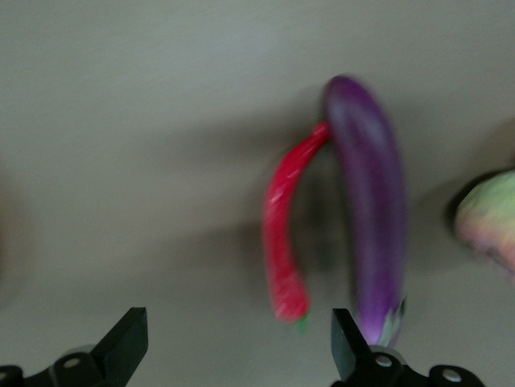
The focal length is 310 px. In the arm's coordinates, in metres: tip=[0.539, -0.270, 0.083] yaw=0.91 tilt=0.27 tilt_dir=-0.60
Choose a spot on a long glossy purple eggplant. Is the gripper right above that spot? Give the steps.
Long glossy purple eggplant: at (367, 153)
Going straight down, the gripper lands at: (245, 232)
Offset right in the picture ≈ 0.085 m
Offset up in the picture ≈ 0.068 m
Picture right, in the arm's axes = (cos(yaw), sin(yaw)) = (cos(0.91), sin(0.91)) = (0.614, 0.790)
Picture up, in the arm's axes = (-sin(yaw), cos(yaw)) = (-0.790, 0.614)
Move = offset right * picture right + offset up * picture up = 0.085 * (0.614, 0.790) + 0.068 * (-0.790, 0.614) = (-0.002, 0.109) m
Goal = tip + move = (0.539, -0.270) + (-0.002, 0.109) = (0.537, -0.161) m
Length of the move = sqrt((-0.002)^2 + 0.109^2) = 0.109 m
Lined up (within 0.02 m)? 0.109 >= 0.02, so no
